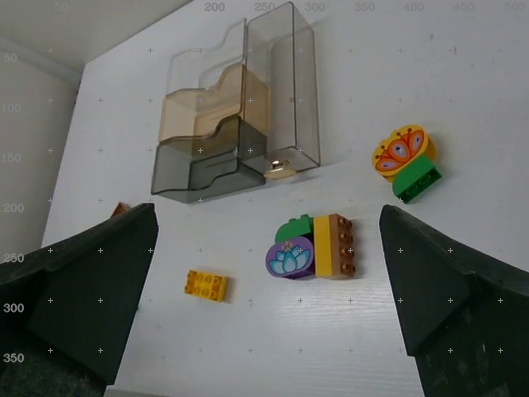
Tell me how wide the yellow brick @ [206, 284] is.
32 mm
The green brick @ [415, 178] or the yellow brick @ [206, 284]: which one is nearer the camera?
the green brick
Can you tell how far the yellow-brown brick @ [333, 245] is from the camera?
405 mm
